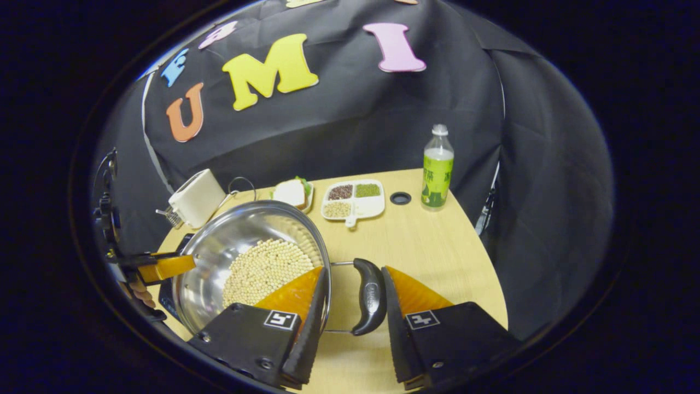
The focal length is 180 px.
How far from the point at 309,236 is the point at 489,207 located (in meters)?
0.950

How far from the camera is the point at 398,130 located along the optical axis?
0.584m

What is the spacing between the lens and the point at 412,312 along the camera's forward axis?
0.238 ft

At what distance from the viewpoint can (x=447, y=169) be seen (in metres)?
0.301

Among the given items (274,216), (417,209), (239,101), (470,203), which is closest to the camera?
(274,216)

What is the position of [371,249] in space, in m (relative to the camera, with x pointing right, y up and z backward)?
(0.040, -0.107, -0.330)

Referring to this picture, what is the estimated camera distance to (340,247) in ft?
1.151

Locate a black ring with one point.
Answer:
[400,198]

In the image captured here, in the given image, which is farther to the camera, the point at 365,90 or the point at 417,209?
the point at 365,90

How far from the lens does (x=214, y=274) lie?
204 millimetres

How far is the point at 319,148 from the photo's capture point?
0.638 m

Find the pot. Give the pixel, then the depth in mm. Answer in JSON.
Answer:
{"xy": [229, 235], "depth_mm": 238}

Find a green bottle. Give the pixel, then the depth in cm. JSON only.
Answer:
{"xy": [438, 169], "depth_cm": 30.5}

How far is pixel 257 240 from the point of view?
0.816 feet

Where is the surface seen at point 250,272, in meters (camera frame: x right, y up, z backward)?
(-0.153, -0.123, -0.215)

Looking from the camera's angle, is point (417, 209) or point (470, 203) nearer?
point (417, 209)

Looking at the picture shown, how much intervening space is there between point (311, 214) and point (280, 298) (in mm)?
377

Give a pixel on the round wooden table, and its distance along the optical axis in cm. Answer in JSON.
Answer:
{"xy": [438, 251], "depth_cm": 28.9}

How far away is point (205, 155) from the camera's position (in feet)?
1.968

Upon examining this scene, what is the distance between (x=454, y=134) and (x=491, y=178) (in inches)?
12.39

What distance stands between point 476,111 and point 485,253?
59.2 cm
